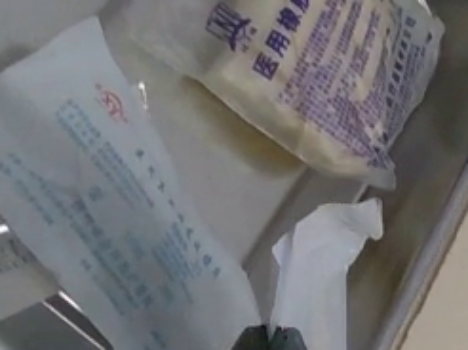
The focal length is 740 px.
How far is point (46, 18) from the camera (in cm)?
20.5
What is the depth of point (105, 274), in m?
0.20
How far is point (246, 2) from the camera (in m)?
0.23
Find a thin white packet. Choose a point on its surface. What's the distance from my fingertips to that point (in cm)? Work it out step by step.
Where the fingertips would meet: at (273, 338), depth ≈ 14.8 cm
Thin white packet: at (63, 147), depth ≈ 19.4 cm
Forward = object depth - fingertip depth = 19.4 - 14.8 = 4.6 cm
Right of the fingertips ≈ -5.8 cm
Down from the fingertips ≈ -4.2 cm
Distance = √(forward² + right² + down²) = √(4.6² + (-5.8)² + (-4.2)²) = 8.5 cm
